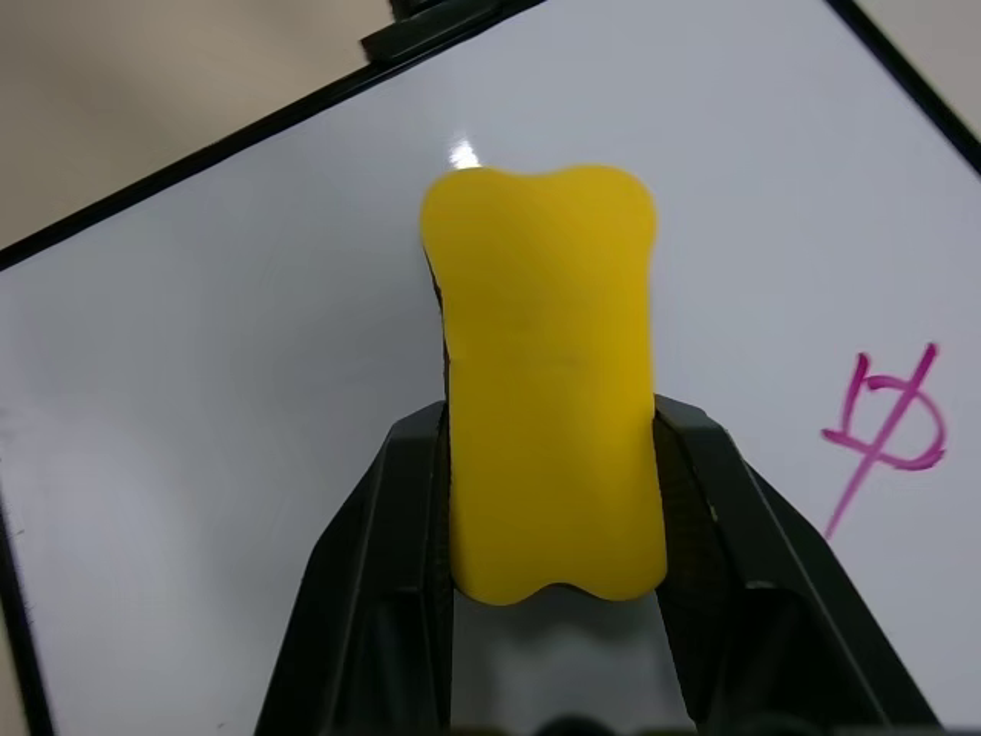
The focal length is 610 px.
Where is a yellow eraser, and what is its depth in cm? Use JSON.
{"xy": [544, 384], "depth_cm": 8.8}
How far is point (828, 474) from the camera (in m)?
0.105
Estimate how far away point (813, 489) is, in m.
0.104
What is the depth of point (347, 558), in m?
0.066
